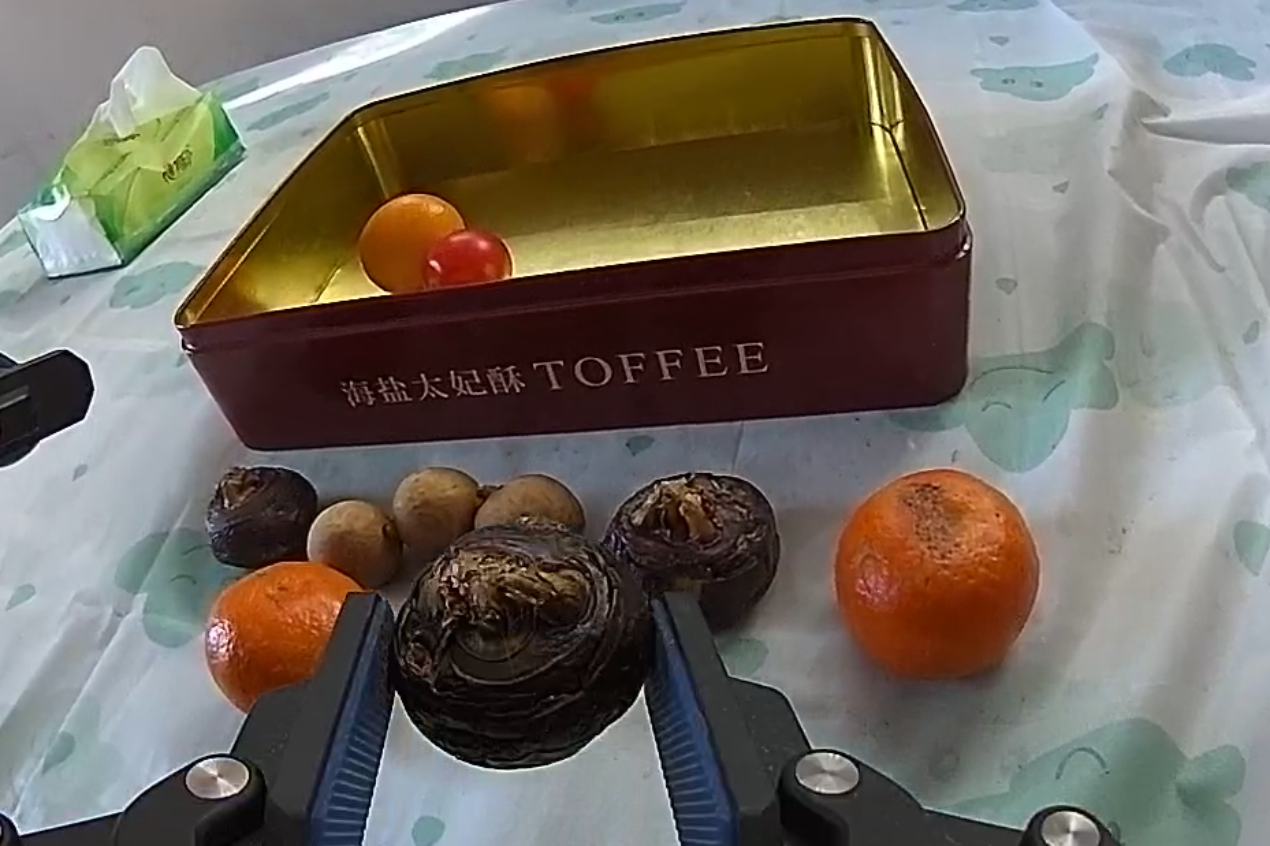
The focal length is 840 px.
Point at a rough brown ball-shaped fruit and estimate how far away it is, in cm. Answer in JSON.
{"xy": [524, 634], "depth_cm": 10.7}
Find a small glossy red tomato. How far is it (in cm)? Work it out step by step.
Position in the image: (464, 258)
Endpoints: (425, 260), (509, 253)
Size in the image = √((509 − 425)² + (260 − 253)²) = 84 px
Physical size ≈ 2.9 cm
Depth = focal length × physical size ÷ size in the image = 840 × 2.9 ÷ 84 = 29.0 cm
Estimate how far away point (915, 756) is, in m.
0.136
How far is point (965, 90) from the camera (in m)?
0.326
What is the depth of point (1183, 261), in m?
0.202
